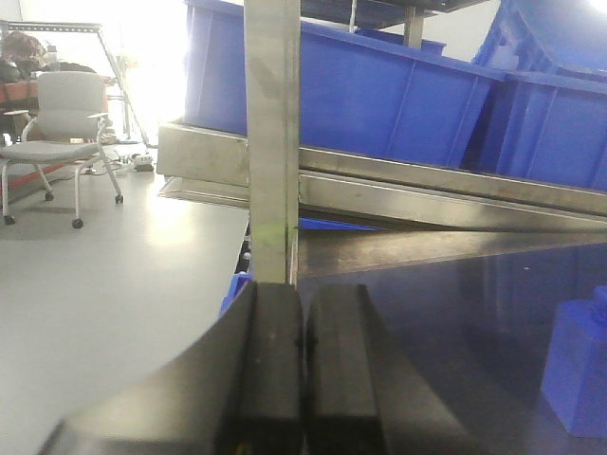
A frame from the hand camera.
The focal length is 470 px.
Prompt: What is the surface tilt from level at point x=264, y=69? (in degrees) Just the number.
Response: 87

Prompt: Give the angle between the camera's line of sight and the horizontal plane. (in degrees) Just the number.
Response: 19

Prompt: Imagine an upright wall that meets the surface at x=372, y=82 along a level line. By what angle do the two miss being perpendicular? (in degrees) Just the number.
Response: 86

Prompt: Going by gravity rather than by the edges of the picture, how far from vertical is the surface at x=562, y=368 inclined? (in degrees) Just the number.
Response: 0

